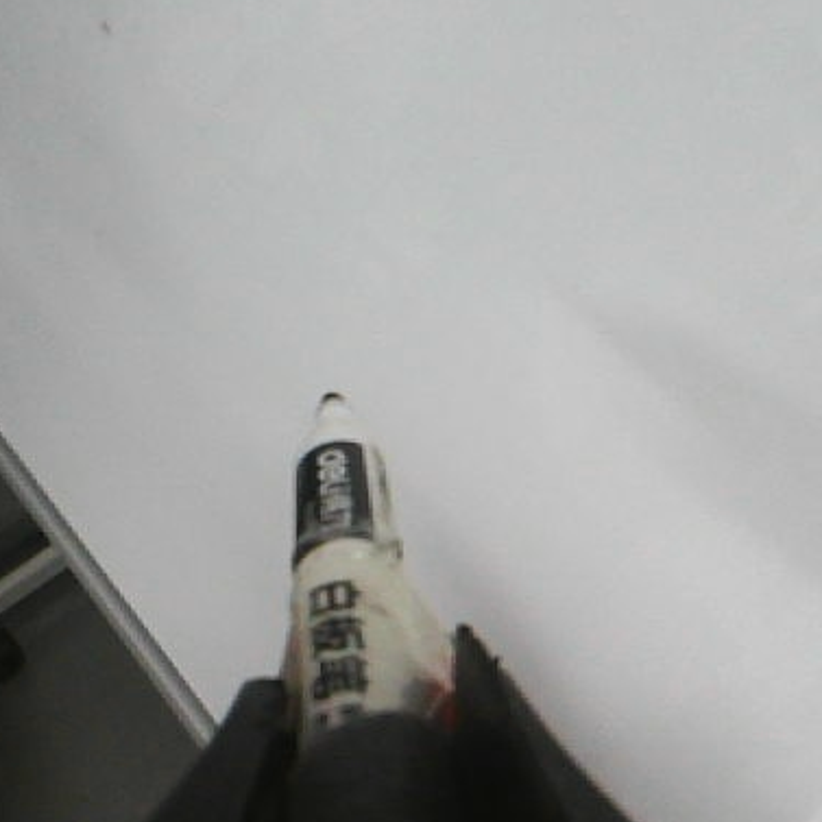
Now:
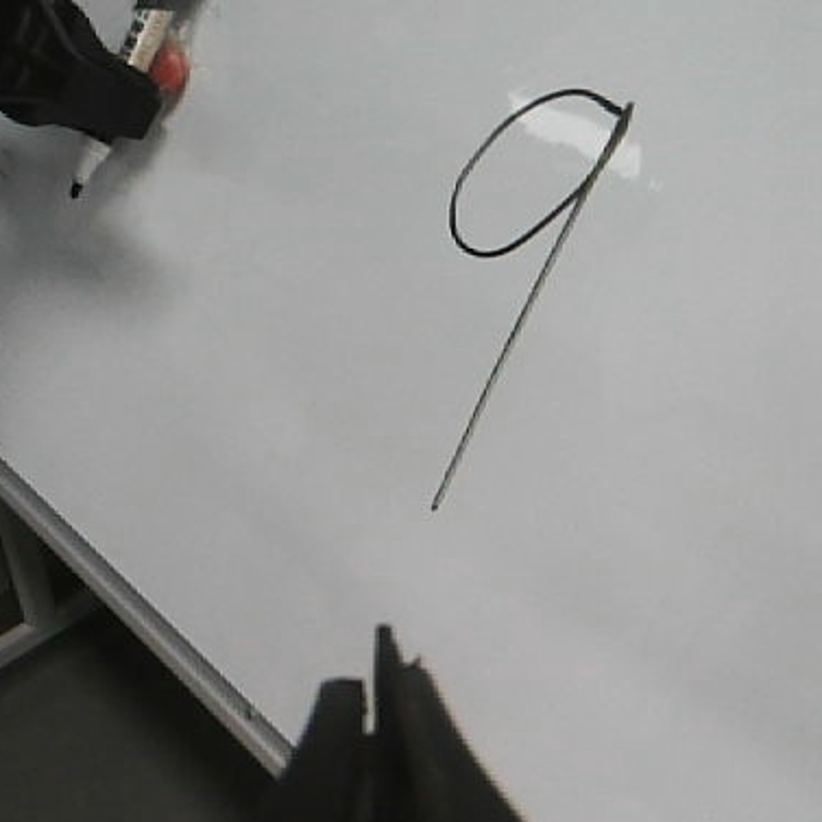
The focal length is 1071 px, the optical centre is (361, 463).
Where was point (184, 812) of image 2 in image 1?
hidden
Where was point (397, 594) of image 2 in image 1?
hidden
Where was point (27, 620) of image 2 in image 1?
hidden
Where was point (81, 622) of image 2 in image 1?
hidden
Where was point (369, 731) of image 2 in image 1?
on the gripper
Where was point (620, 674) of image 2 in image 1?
out of view
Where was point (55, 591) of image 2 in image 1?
hidden
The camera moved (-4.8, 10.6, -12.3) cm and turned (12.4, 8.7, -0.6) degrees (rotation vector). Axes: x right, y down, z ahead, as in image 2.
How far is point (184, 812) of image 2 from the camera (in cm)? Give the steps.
In image 1: hidden, so can't triangulate
Depth by eye ~ 127.2 cm
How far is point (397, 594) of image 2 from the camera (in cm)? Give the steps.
In image 1: hidden, so can't triangulate
Depth by eye ~ 45.7 cm
